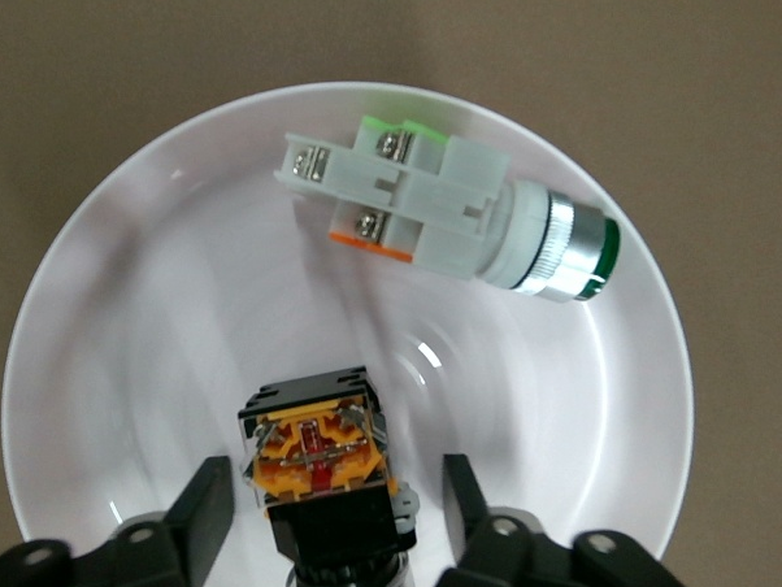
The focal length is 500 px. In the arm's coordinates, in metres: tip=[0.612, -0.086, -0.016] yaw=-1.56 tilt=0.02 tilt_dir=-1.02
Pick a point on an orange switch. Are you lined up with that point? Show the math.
Orange switch: at (320, 462)
Going straight down, the gripper lands at: (336, 474)
Error right in the picture: about -0.002 m
Error up in the picture: about 0.021 m
Picture right, in the arm's axes = (cos(yaw), sin(yaw)) = (cos(-1.56), sin(-1.56)) = (0.011, -1.000)
Picture up, in the arm's axes = (-sin(yaw), cos(yaw)) = (1.000, 0.011)
Move = error right * picture right + error up * picture up = -0.002 * (0.011, -1.000) + 0.021 * (1.000, 0.011) = (0.021, 0.002) m
Goal = tip + move = (0.612, -0.086) + (0.021, 0.002) = (0.633, -0.084) m
Distance to move = sqrt(0.021^2 + 0.002^2) = 0.021 m
Lined up (within 0.02 m)? 0.021 >= 0.02, so no
